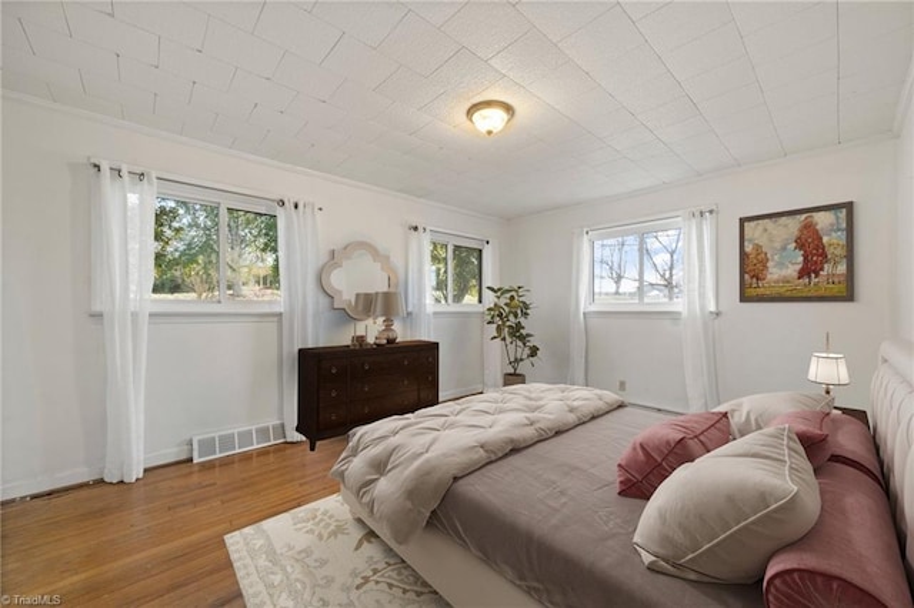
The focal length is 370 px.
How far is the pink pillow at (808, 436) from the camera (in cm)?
112.5
